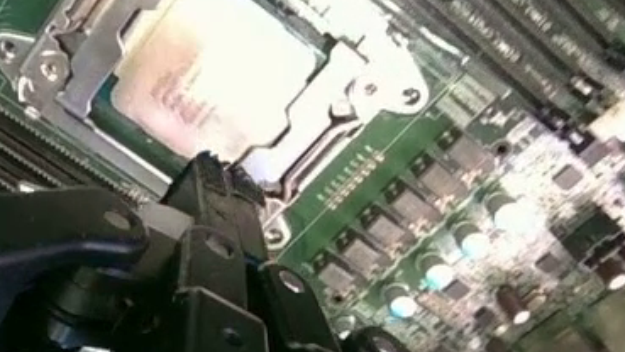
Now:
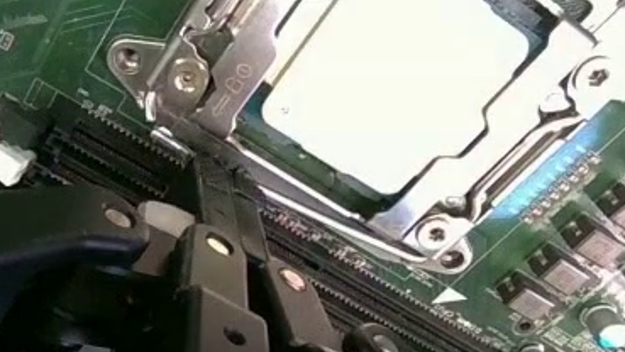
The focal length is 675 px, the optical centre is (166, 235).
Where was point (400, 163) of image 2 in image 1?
[222, 149]
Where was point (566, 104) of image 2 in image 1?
[350, 110]
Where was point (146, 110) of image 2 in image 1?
[18, 92]
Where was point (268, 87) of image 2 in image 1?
[115, 78]
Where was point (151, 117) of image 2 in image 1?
[22, 98]
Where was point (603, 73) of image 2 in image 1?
[374, 86]
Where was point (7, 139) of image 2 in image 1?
out of view
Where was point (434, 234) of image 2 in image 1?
hidden
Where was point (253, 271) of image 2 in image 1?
on the gripper
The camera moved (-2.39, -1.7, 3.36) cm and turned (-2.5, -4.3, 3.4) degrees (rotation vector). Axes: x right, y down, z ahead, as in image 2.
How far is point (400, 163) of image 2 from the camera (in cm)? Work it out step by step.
In image 1: (222, 149)
Lens distortion: small
Without the rotation = (222, 149) rotated by (2.5, 4.3, -3.4) degrees = (268, 113)
Shift in x = 268 − 400 = -132 px
Pixels from centre = 268 − 166 = 102 px
Depth = (focal length × move right − pixels from centre × move ahead) / shift = (675 × (-2.39) − 102 × 3.36) / (-132) = (-1613.25 − 342.72) / (-132) = -1955.97 / (-132) = 14.8 cm
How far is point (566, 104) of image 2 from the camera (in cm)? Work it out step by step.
In image 1: (350, 110)
Lens distortion: small
Without the rotation = (350, 110) rotated by (2.5, 4.3, -3.4) degrees = (399, 63)
Shift in x = 399 − 566 = -167 px
Pixels from centre = 399 − 166 = 233 px
Depth = (focal length × move right − pixels from centre × move ahead) / shift = (675 × (-2.39) − 233 × 3.36) / (-167) = (-1613.25 − 782.88) / (-167) = -2396.13 / (-167) = 14.3 cm
